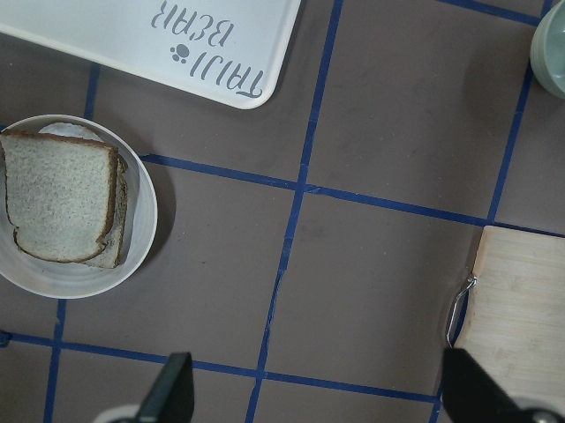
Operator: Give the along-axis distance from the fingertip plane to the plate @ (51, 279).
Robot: 305 mm
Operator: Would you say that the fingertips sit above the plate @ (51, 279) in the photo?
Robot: no
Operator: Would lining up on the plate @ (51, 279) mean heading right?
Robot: no
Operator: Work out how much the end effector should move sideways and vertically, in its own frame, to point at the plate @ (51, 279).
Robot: left 280 mm, down 48 mm
